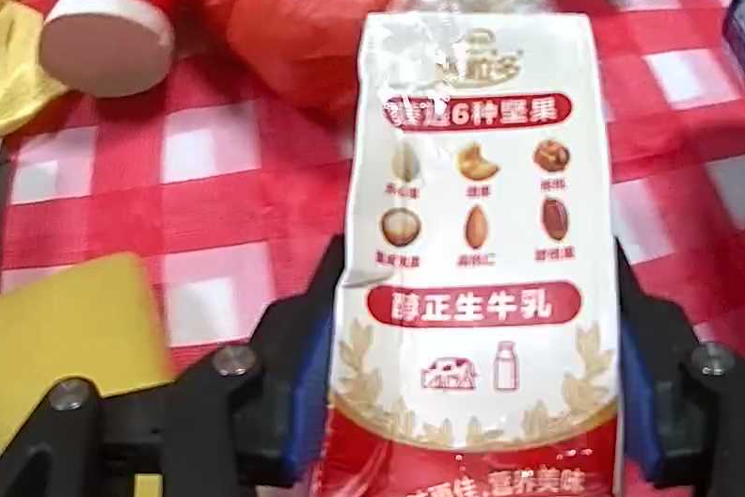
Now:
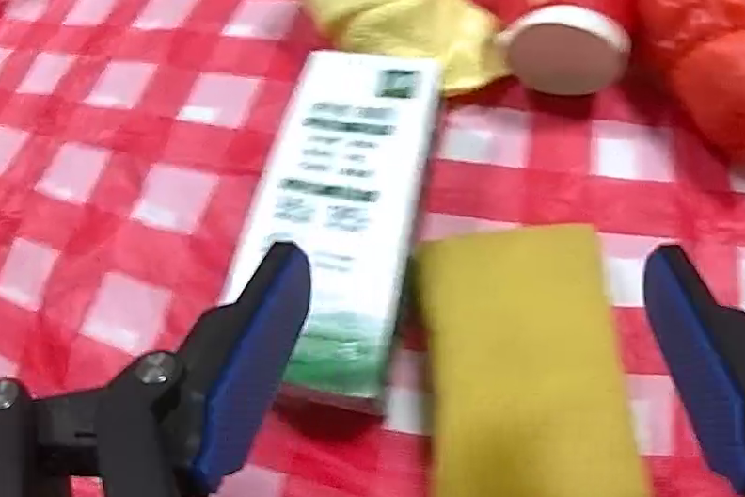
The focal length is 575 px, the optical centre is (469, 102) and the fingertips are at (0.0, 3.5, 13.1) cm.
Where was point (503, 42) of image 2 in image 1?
[40, 62]
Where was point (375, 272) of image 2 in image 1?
out of view
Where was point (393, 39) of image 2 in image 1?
out of view
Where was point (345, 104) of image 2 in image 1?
out of view
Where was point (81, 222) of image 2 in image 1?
out of view
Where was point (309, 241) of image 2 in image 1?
out of view
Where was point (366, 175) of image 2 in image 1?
out of view
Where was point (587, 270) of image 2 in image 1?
[129, 316]
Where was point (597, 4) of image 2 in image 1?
out of view
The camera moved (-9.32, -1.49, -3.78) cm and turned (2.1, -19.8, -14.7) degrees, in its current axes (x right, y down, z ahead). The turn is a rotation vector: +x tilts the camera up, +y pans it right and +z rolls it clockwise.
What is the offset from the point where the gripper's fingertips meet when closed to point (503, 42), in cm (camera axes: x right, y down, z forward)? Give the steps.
Same point in image 1: (40, 62)
Lens distortion: too large to triangulate
Estimated depth: about 23.6 cm
Right of the camera = (x - centre x) * depth / focal length = (503 - 469) * 23.6 / 575 = 1.4 cm
Down from the camera = (y - centre y) * depth / focal length = (42 - 102) * 23.6 / 575 = -2.5 cm
From the fingertips = (right, down, depth) - fingertips = (1.4, -2.5, 23.6) - (0.0, 3.5, 13.1) = (1.4, -6.0, 10.5) cm
Is that point where the fingertips would close? no
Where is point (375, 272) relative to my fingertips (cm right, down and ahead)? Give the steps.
Same point in image 1: out of view, so can't triangulate
Estimated depth: about 16.5 cm
Right of the camera: about -2.8 cm
Down from the camera: about 5.1 cm
From the fingertips = (right, down, depth) - fingertips = (-2.8, 5.1, 16.5) - (0.0, 3.5, 13.1) = (-2.8, 1.6, 3.4) cm
Is that point where the fingertips would close? no
